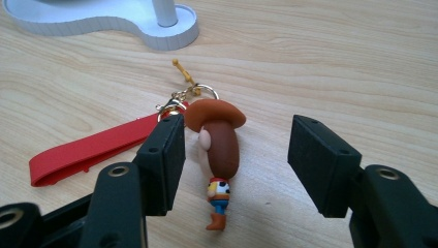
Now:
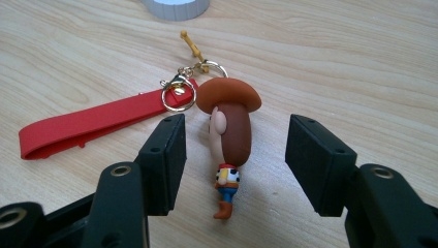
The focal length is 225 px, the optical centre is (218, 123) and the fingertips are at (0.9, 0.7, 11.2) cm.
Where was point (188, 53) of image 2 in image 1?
[181, 78]
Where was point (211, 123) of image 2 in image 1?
[199, 141]
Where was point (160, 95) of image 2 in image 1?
[156, 119]
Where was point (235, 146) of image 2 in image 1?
[222, 160]
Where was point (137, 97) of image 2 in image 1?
[135, 122]
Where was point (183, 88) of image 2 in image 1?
[177, 110]
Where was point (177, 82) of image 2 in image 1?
[171, 105]
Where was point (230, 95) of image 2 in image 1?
[214, 114]
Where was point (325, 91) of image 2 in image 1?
[311, 103]
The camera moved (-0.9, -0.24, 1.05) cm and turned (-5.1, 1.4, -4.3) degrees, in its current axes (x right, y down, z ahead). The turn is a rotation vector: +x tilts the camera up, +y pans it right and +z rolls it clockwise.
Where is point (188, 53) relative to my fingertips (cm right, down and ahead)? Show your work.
Match in image 1: (181, 78)
Lens distortion: small
With the camera's turn undone = (181, 78) rotated by (5.1, -1.4, 4.3) degrees = (179, 54)
Parallax in x = 179 - 188 = -9 px, too small to triangulate
Depth ≈ 17.7 cm
Right of the camera = (x - centre x) × depth / focal length = (188 - 218) × 17.7 / 225 = -2.4 cm
Down from the camera = (y - centre y) × depth / focal length = (53 - 123) × 17.7 / 225 = -5.5 cm
From the fingertips = (right, down, depth) - fingertips = (-2.4, -5.5, 17.7) - (0.9, 0.7, 11.2) = (-3.3, -6.2, 6.5) cm
Between the fingers? no
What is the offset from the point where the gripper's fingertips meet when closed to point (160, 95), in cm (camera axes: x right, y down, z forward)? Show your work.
Match in image 1: (156, 119)
Lens distortion: small
With the camera's turn undone = (156, 119) rotated by (5.1, -1.4, 4.3) degrees = (151, 94)
Parallax in x = 151 - 160 = -9 px, too small to triangulate
Depth ≈ 14.9 cm
Right of the camera = (x - centre x) × depth / focal length = (160 - 218) × 14.9 / 225 = -3.8 cm
Down from the camera = (y - centre y) × depth / focal length = (95 - 123) × 14.9 / 225 = -1.9 cm
From the fingertips = (right, down, depth) - fingertips = (-3.8, -1.9, 14.9) - (0.9, 0.7, 11.2) = (-4.7, -2.6, 3.7) cm
Between the fingers? no
